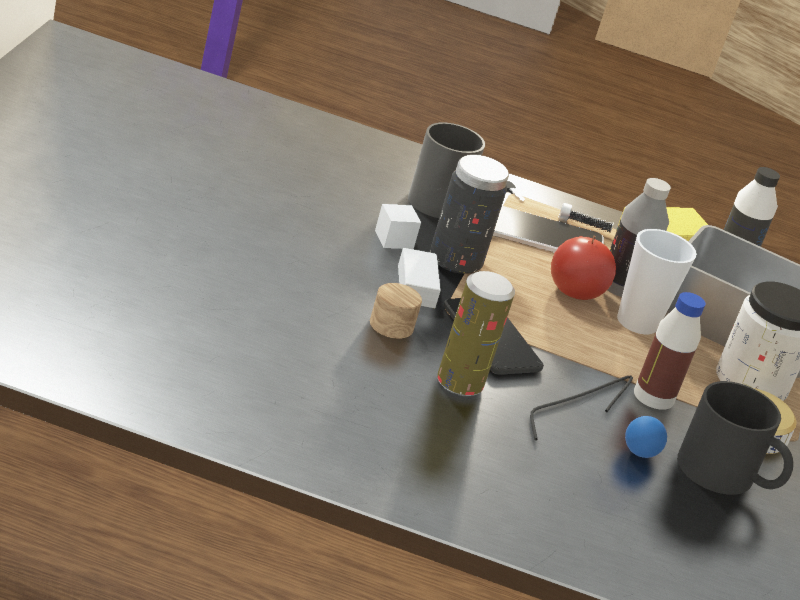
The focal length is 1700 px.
Input: Depth to the phone located at (537, 230), please. Roughly is fine.
Output: ~2.2 m
Input: Estimate how far from the lens the mug located at (729, 445) is. Roughly is fine.
Output: ~1.8 m
Input: How far is the surface at (634, 278) located from the phone located at (537, 230)? Roughly is fine.
Output: ~0.2 m
Input: The can located at (475, 333) closer than 3 m to the lens? Answer yes or no.
Output: yes
Input: How big is the depth gap between the surface at (737, 254) and the surface at (629, 468)? Roughly is fine.
Output: ~0.3 m
